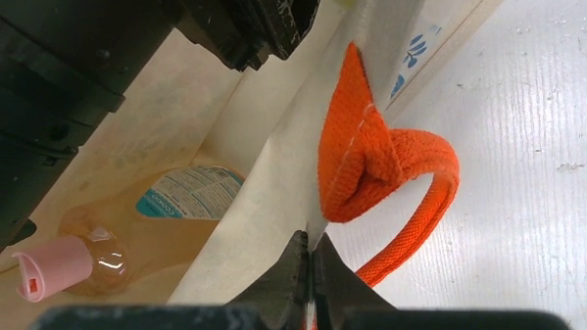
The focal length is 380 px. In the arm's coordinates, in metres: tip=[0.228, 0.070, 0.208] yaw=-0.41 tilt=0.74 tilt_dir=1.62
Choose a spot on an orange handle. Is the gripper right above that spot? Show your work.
Orange handle: pixel (393, 169)
Spot straight below the gripper: (397, 164)
Offset right in the picture: about 0.032 m
Offset up in the picture: about 0.030 m
Picture right, in the arm's axes = (cos(yaw), sin(yaw)) = (cos(-0.41), sin(-0.41)) = (0.917, -0.399)
Picture up, in the arm's axes = (-sin(yaw), cos(yaw)) = (0.399, 0.917)
Move = offset right * picture right + offset up * picture up = 0.032 * (0.917, -0.399) + 0.030 * (0.399, 0.917) = (0.041, 0.015) m
Target = tip + move = (0.228, 0.070) + (0.041, 0.015) = (0.269, 0.085) m
Length of the move = sqrt(0.041^2 + 0.015^2) = 0.044 m
Lined up (within 0.02 m)? 0.044 >= 0.02, so no
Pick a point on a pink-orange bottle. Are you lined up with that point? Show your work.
Pink-orange bottle: pixel (88, 258)
Spot straight below the gripper: (397, 164)
Offset right in the picture: about -0.153 m
Offset up in the picture: about -0.041 m
Picture right, in the arm's axes = (cos(yaw), sin(yaw)) = (cos(-0.41), sin(-0.41)) = (0.917, -0.399)
Picture up, in the arm's axes = (-sin(yaw), cos(yaw)) = (0.399, 0.917)
Move = offset right * picture right + offset up * picture up = -0.153 * (0.917, -0.399) + (-0.041) * (0.399, 0.917) = (-0.157, 0.023) m
Target = tip + move = (0.228, 0.070) + (-0.157, 0.023) = (0.071, 0.093) m
Length of the move = sqrt((-0.157)^2 + 0.023^2) = 0.159 m
Lined up (within 0.02 m)? 0.159 >= 0.02, so no
